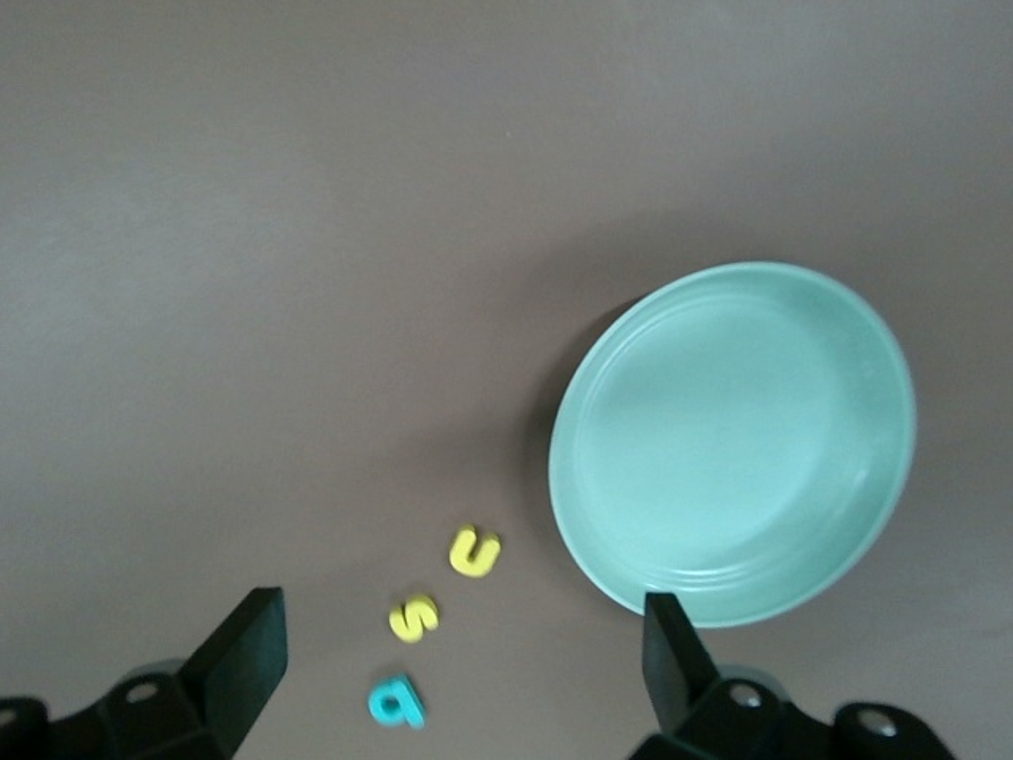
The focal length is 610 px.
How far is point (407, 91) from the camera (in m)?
0.280
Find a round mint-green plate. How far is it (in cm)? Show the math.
Location: (733, 436)
Edges: (595, 582), (870, 307)
Size in pixels = sqrt((870 - 595)**2 + (582 - 307)**2) = 389 px
Real size ~ 19.8 cm
Distance = focal length * real size / size in pixels = 610 * 19.8 / 389 = 31.0 cm
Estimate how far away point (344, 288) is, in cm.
29.6
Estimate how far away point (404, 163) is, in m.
0.286
